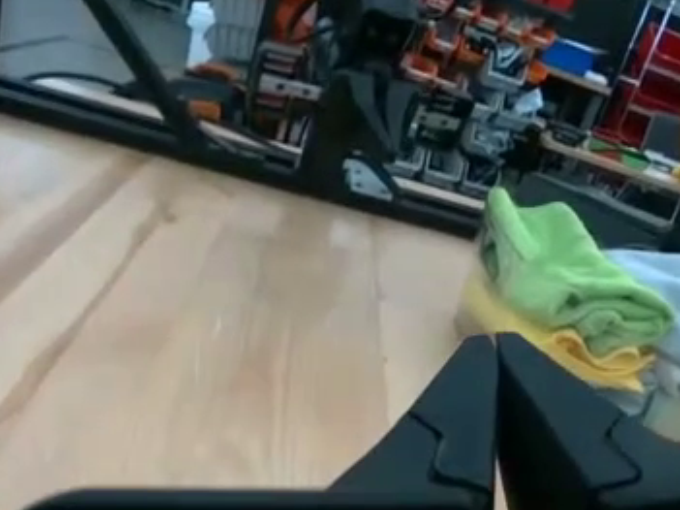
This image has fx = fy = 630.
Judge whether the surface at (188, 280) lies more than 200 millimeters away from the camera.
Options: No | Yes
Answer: Yes
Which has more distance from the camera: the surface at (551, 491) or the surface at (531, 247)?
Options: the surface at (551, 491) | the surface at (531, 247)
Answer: the surface at (531, 247)
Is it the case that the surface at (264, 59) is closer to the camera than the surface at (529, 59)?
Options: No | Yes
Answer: Yes
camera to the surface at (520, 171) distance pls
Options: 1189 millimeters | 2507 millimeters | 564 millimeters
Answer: 2507 millimeters
